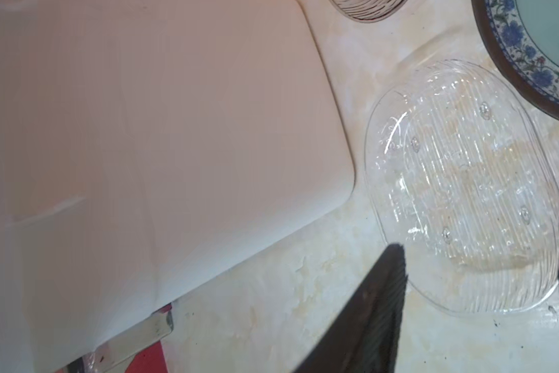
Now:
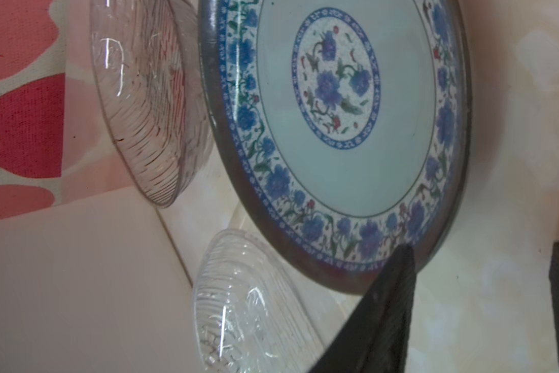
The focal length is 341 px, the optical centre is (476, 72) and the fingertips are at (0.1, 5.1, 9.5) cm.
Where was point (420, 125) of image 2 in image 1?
out of view
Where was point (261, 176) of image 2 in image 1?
[499, 25]
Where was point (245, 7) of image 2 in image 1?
out of view
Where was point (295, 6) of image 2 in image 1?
out of view
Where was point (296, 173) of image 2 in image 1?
[531, 32]
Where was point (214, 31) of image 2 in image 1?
out of view
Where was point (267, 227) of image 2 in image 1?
[502, 65]
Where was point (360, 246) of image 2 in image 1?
out of view
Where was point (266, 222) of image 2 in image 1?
[501, 60]
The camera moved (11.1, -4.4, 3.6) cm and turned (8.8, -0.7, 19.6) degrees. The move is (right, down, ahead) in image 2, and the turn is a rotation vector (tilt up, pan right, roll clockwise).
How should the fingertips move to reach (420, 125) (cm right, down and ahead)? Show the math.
Same point in image 1: out of view, so can't triangulate
Depth ≈ 11.4 cm
Right of the camera ≈ -1.9 cm
Down from the camera ≈ 1.6 cm
From the fingertips = (right, down, depth) − fingertips = (-1.9, 1.6, 11.4) − (0.1, 5.1, 9.5) = (-2.0, -3.5, 1.9) cm
Between the fingers? no
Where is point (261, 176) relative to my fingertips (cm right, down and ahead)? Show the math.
Same point in image 1: (499, 25)
Lens distortion: small
Corrected for the turn = (499, 25) rotated by (-8.8, 0.7, -19.6) degrees = (495, 71)
Parallax in x = 495 − 261 = 234 px
Pixels from centre = 495 − 476 = 19 px
Depth = (focal length × move right − pixels from centre × move ahead) ÷ parallax = (341 × 11.1 − 19 × 3.6) ÷ 234 = (3785.1 − 68.4) ÷ 234 = 3716.7 ÷ 234 = 15.9 cm
Right of the camera ≈ -10.1 cm
Down from the camera ≈ 4.6 cm
From the fingertips = (right, down, depth) − fingertips = (-10.1, 4.6, 15.9) − (0.1, 5.1, 9.5) = (-10.2, -0.5, 6.4) cm
Between the fingers? no
